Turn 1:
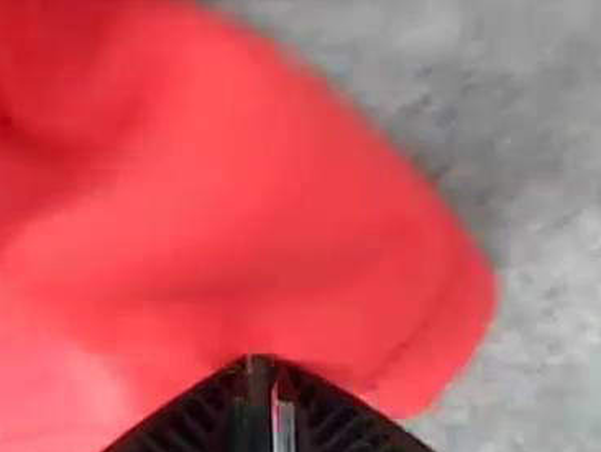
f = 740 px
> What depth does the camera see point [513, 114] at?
about 14.0 centimetres
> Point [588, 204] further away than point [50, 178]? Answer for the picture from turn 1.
yep
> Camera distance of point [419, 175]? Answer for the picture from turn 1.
about 14.2 centimetres
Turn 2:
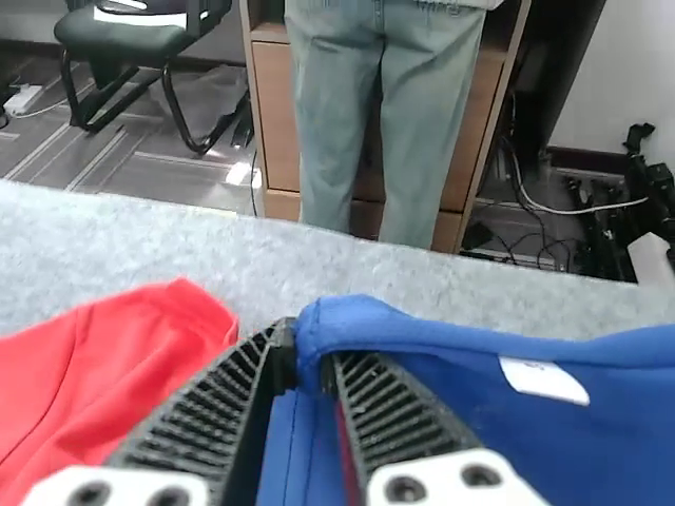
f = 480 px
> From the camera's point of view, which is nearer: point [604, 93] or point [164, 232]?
point [164, 232]
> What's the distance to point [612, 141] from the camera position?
about 142.7 centimetres
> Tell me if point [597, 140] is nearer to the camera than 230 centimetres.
yep
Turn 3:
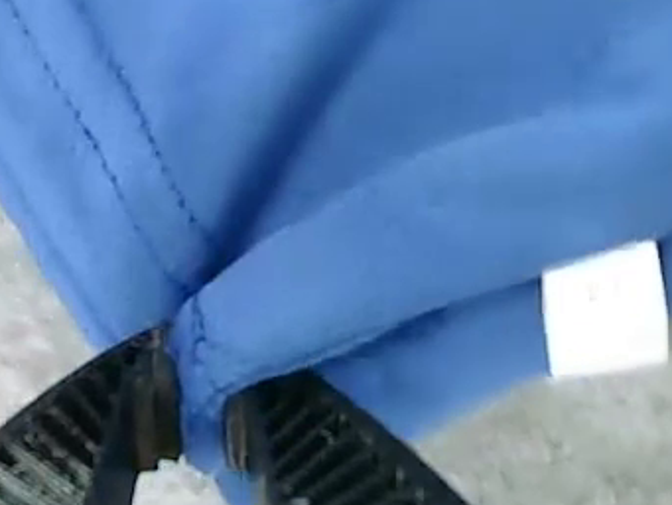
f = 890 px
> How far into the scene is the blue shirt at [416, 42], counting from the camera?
about 11.3 centimetres
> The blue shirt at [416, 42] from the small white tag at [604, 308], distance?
about 4.3 centimetres
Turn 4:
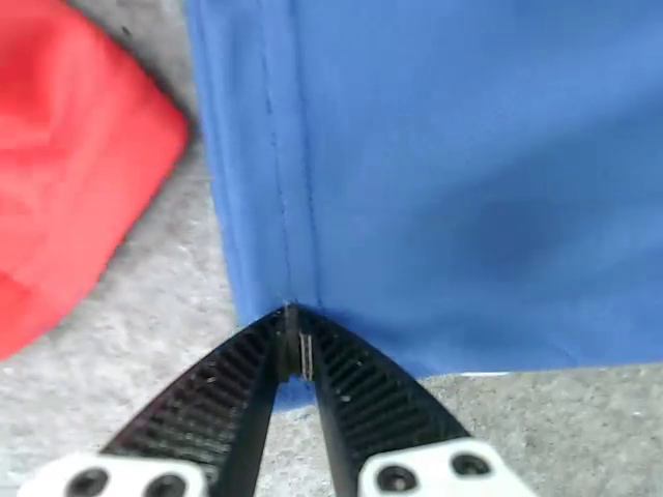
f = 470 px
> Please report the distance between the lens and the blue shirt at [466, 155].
about 11.0 centimetres
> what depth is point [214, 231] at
about 12.8 centimetres
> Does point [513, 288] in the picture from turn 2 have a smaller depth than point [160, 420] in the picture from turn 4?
nope
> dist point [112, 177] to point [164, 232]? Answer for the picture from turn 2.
about 145.9 centimetres
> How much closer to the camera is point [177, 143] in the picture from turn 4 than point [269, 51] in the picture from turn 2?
95.7 centimetres
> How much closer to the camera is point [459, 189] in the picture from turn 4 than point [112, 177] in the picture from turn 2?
160.3 centimetres
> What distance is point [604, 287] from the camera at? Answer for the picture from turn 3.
about 12.0 centimetres
